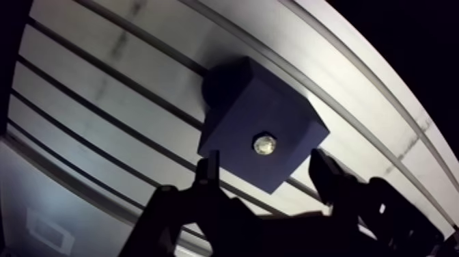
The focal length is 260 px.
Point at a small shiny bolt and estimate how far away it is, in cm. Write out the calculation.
Position in the image: (265, 140)
Edge pixels: (259, 154), (269, 134)
Size in pixels = √((269 - 259)² + (154 - 134)²) = 22 px
Physical size ≈ 1.7 cm
Depth = focal length · physical size / size in pixels = 260 · 1.7 / 22 = 20.1 cm
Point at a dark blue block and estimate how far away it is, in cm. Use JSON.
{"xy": [257, 105], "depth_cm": 18.2}
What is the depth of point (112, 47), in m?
0.234
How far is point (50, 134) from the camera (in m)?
0.287
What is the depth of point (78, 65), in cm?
24.4
